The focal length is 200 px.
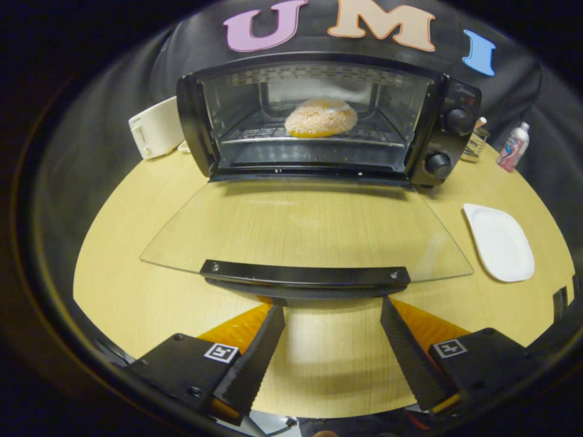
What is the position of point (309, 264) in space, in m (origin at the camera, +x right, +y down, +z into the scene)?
(0.016, 0.050, 0.185)

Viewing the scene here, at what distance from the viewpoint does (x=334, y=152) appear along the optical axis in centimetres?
24.9

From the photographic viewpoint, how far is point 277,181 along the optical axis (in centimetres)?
26.4

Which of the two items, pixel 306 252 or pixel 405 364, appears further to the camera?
pixel 306 252

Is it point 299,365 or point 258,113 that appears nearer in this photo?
point 299,365

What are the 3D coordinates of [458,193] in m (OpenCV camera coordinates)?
(0.271, -0.053, 0.241)

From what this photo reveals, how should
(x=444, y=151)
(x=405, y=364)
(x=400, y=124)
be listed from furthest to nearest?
(x=400, y=124), (x=444, y=151), (x=405, y=364)

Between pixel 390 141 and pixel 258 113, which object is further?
pixel 258 113

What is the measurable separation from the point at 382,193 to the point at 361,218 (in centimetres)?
6.1

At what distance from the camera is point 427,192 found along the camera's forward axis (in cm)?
24.2

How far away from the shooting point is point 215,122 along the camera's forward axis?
212mm

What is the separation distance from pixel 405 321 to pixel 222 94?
32.6 centimetres

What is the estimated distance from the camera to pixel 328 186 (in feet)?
0.823

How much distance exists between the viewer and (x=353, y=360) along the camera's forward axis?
0.121 m

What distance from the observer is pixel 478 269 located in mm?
155

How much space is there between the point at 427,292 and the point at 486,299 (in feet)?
0.313

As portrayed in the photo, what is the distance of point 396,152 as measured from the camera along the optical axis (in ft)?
0.724

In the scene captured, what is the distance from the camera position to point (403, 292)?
0.156 meters

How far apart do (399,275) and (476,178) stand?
35.5cm

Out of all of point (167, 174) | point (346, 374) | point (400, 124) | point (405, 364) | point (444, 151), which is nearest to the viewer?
point (405, 364)

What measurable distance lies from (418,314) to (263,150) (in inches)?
10.58

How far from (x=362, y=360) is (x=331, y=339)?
0.037m

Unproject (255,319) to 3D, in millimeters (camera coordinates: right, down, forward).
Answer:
(-27, 73, 112)
